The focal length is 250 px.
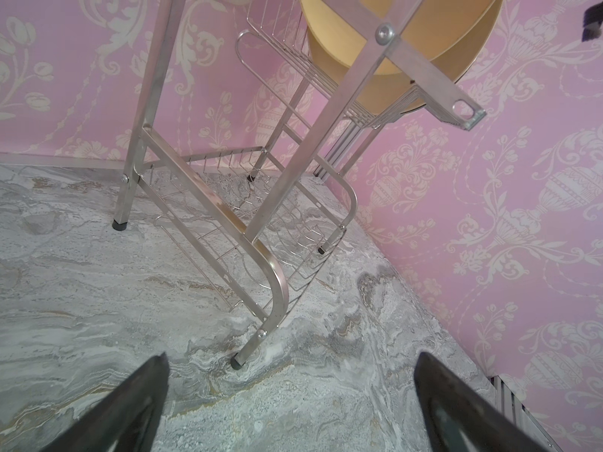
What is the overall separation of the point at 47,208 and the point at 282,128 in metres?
0.388

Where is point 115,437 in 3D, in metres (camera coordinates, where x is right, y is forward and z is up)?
(-0.049, 0.066, -0.052)

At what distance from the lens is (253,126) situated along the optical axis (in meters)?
0.558

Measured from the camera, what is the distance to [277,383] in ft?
1.067

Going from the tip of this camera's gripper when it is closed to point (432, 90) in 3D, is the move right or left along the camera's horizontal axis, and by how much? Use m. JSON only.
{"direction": "right", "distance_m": 0.082}

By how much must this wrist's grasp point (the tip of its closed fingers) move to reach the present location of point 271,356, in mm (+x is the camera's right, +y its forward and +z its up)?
(-36, 248, -115)

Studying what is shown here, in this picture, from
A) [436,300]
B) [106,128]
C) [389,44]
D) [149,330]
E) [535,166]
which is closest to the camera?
[389,44]

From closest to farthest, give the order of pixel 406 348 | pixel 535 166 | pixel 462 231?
pixel 406 348 → pixel 535 166 → pixel 462 231

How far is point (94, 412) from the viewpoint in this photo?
0.210 ft

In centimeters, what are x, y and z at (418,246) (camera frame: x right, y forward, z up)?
(34.4, 76.3, -5.5)

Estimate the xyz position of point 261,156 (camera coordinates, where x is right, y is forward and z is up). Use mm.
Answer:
(-89, 556, 145)

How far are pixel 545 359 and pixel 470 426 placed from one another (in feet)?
2.653

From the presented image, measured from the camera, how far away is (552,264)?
601mm

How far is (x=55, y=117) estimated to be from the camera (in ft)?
1.067

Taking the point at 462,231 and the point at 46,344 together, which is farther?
the point at 462,231

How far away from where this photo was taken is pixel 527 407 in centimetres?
65.9

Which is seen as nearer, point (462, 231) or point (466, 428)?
point (466, 428)

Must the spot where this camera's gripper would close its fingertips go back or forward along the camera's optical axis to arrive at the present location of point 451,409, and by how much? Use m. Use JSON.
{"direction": "back", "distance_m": 0.017}

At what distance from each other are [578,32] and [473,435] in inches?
32.19

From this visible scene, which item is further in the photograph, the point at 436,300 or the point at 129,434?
the point at 436,300

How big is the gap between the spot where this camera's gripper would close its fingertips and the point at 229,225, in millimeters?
161

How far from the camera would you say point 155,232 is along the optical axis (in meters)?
0.359

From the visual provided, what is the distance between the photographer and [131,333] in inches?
10.40

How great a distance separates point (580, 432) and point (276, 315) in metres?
0.832

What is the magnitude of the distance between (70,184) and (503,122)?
862 mm

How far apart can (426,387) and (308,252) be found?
17.90 inches

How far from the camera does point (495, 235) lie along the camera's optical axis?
2.154 ft
